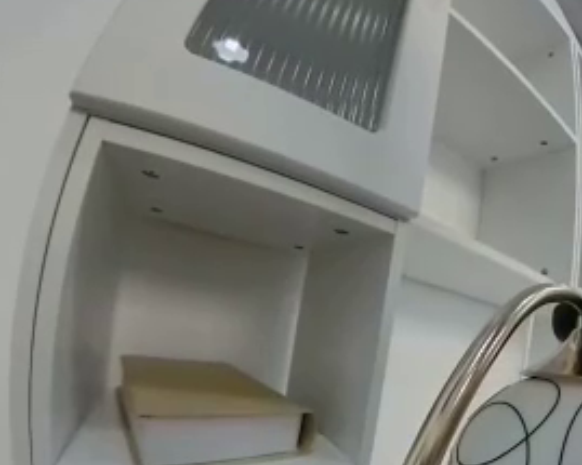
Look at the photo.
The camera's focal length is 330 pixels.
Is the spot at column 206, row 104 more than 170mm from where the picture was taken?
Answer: Yes
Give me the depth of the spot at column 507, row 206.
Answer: ~621mm
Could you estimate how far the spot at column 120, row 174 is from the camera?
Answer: ~300mm
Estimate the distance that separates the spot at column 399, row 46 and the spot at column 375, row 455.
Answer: ~647mm
